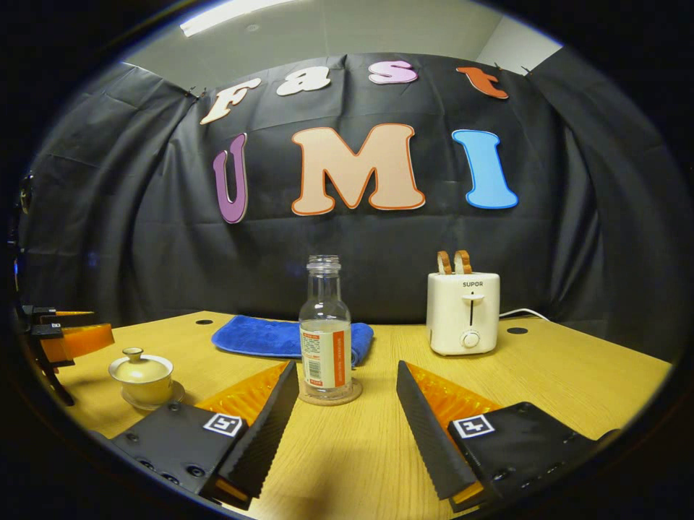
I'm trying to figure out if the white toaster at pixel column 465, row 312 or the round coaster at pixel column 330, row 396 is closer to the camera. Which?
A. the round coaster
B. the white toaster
A.

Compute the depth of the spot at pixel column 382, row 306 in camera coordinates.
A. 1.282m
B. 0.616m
B.

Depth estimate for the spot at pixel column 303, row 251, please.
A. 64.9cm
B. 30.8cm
A.

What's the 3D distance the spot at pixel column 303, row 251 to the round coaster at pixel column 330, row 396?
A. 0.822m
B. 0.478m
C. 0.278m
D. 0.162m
B.

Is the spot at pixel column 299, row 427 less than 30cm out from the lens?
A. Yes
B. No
A.

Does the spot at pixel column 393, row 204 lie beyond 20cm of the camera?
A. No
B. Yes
B.

